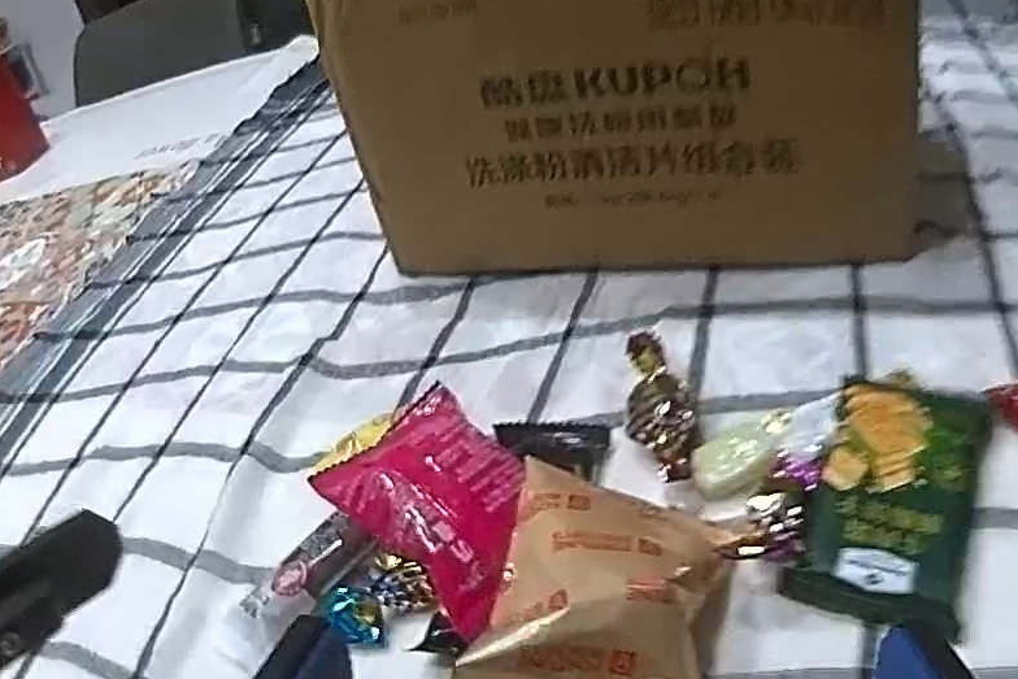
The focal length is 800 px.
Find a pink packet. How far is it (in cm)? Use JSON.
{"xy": [439, 493], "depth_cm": 22.4}
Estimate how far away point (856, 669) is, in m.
0.198
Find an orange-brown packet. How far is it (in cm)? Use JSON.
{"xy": [612, 587], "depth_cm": 18.6}
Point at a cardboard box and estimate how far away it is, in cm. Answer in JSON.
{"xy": [626, 72], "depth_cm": 27.2}
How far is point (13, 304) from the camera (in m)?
0.475
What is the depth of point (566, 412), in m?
0.288
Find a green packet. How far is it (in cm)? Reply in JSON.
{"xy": [893, 505], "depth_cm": 21.6}
